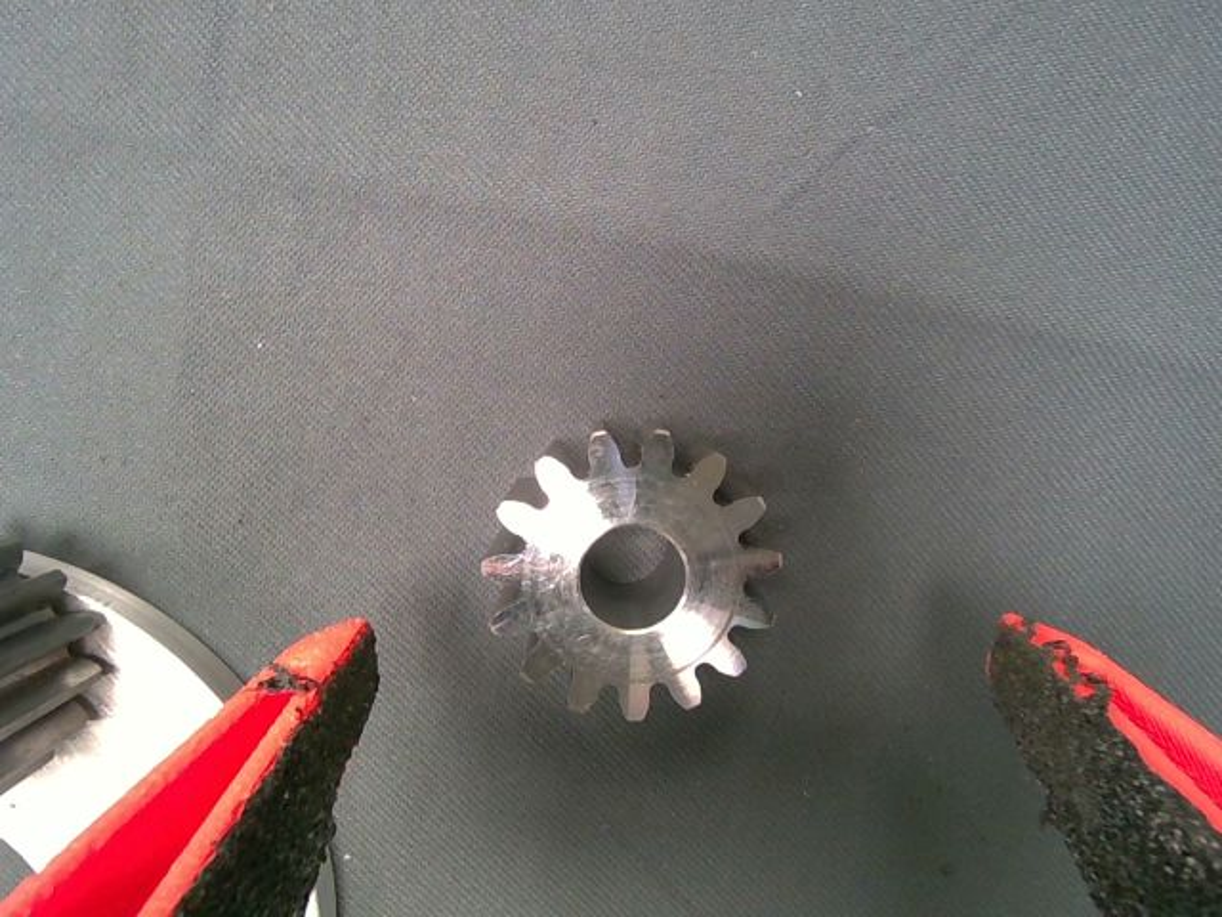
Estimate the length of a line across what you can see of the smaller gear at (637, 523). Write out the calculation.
Physical size ≈ 3.7 cm
Endpoints: (611, 684), (653, 433)
Size in the image = √((653 − 611)² + (684 − 433)²) = 254 px
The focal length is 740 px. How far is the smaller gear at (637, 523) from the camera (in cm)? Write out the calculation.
Depth = focal length × physical size / size in the image = 740 × 3.7 / 254 = 10.8 cm
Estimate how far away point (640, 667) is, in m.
0.106
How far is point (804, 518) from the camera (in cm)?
12.9
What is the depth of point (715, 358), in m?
0.126
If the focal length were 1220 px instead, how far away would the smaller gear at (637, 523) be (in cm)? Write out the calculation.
Depth = focal length × physical size / size in the image = 1220 × 3.7 / 254 = 17.8 cm
